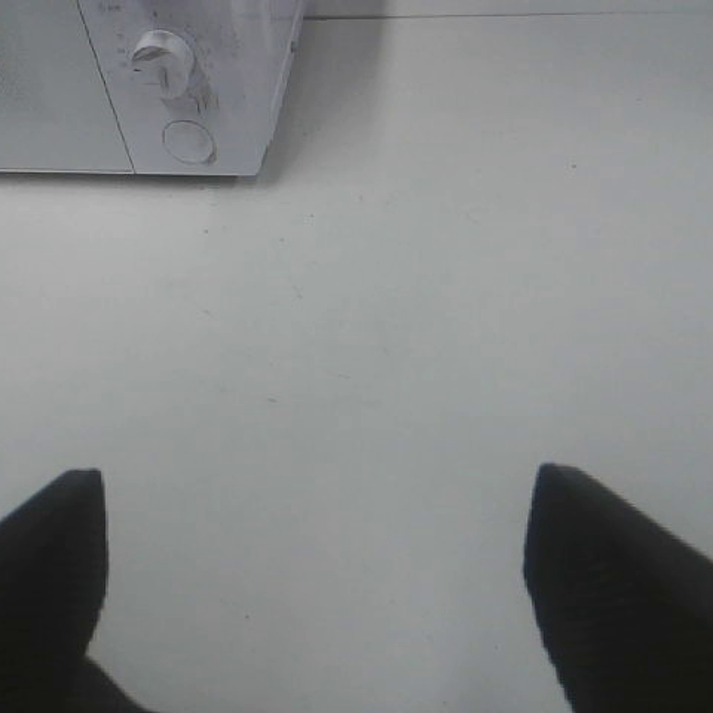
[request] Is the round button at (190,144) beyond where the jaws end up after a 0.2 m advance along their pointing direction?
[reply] yep
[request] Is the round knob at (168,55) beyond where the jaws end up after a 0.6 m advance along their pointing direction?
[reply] nope
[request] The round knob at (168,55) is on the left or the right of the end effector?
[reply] left
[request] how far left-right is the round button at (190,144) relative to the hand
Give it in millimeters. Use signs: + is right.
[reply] -77
